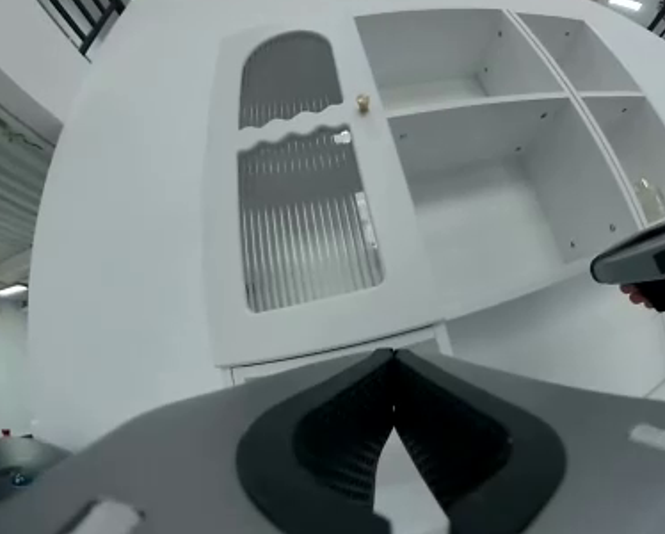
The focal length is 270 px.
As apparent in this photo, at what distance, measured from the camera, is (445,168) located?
1.838 feet

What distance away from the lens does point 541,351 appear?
0.47m

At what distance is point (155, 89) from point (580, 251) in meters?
1.42

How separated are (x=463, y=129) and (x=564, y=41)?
558mm

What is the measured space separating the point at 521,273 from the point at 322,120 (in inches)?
20.73

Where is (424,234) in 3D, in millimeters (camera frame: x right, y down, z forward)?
(202, -71, 567)

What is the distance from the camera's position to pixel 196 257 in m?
0.65

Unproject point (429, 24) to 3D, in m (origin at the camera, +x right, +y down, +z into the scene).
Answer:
(0.203, -0.567, 0.444)

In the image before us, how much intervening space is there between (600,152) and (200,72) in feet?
3.89

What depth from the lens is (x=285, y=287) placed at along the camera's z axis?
0.34m

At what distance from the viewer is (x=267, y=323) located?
33.6 centimetres

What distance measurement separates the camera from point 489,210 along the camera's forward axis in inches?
21.49

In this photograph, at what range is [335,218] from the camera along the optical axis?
0.35m

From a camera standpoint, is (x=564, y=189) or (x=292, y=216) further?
(x=564, y=189)

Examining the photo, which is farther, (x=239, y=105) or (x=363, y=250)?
(x=239, y=105)

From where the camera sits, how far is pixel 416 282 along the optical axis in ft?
1.01

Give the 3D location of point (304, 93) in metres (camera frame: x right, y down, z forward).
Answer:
(-0.056, -0.281, 0.390)

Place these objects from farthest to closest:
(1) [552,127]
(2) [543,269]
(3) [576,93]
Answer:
(2) [543,269]
(1) [552,127]
(3) [576,93]

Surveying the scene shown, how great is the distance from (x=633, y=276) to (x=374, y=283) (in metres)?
0.27

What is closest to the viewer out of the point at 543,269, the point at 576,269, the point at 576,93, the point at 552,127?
the point at 576,269

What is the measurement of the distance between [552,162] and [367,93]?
1.458 feet

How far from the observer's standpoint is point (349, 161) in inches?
13.88
